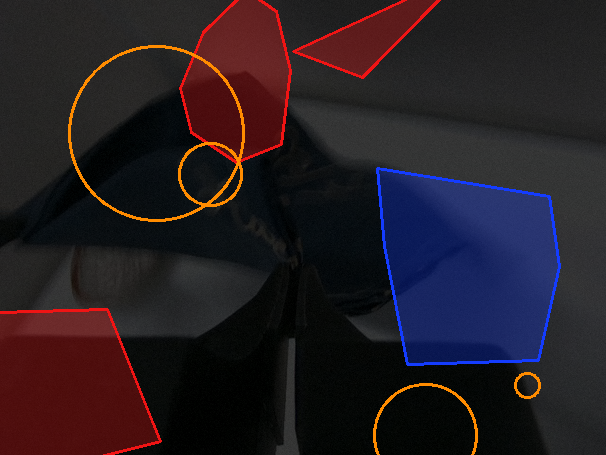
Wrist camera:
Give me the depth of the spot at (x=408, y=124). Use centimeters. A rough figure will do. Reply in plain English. Along the camera's viewing axis, the spot at (x=408, y=124) is 48 centimeters out.
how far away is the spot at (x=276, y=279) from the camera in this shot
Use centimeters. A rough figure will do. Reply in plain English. From the lens, the spot at (x=276, y=279) is about 12 centimeters away.
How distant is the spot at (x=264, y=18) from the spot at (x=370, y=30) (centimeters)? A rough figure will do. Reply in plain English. Between the spot at (x=370, y=30) and the spot at (x=264, y=18), the distance is 15 centimeters.
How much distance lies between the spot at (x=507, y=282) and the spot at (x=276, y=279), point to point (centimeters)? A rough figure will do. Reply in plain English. The 3D distance between the spot at (x=507, y=282) and the spot at (x=276, y=279) comes to 31 centimeters.
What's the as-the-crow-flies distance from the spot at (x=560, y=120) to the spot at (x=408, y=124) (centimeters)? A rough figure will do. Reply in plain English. In the real scene, the spot at (x=560, y=120) and the spot at (x=408, y=124) are separated by 17 centimeters, point to point.
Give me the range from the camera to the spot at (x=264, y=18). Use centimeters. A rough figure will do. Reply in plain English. In this image, the depth of the spot at (x=264, y=18) is roughly 47 centimeters.
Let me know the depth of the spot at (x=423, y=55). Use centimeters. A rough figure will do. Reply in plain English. In this image, the depth of the spot at (x=423, y=55) is roughly 40 centimeters.
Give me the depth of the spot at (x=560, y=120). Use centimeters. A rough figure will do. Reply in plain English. The distance between the lens and the spot at (x=560, y=120) is 39 centimeters.
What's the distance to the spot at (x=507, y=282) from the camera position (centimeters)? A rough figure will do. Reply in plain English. In camera coordinates, the spot at (x=507, y=282) has a depth of 35 centimeters.
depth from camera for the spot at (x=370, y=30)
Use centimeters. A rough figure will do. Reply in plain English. The image puts the spot at (x=370, y=30) at a depth of 40 centimeters.
